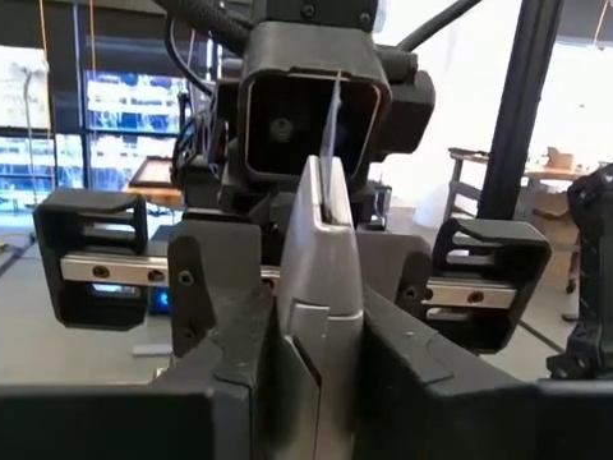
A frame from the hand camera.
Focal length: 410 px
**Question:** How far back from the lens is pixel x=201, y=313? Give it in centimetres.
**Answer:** The camera is 13.7 centimetres from pixel x=201, y=313.

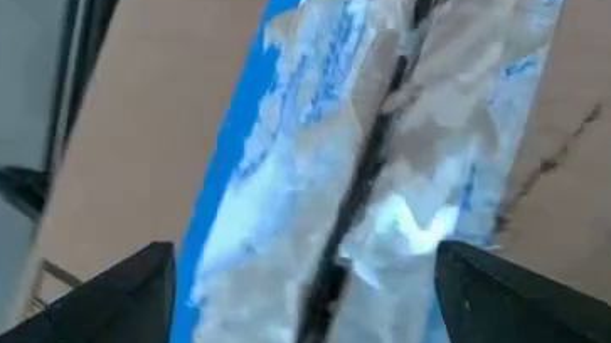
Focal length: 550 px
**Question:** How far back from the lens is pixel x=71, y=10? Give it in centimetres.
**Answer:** The camera is 169.5 centimetres from pixel x=71, y=10.

